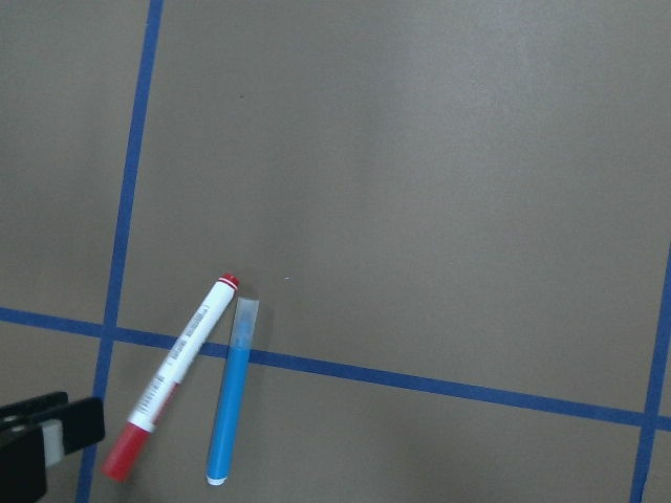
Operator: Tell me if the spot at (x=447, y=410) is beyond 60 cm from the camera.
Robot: No
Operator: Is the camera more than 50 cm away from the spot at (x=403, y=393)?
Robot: No
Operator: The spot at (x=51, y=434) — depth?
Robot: 22.0 cm
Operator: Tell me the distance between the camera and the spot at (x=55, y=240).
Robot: 35.9 cm
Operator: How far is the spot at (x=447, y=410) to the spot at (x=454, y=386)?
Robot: 1.8 cm
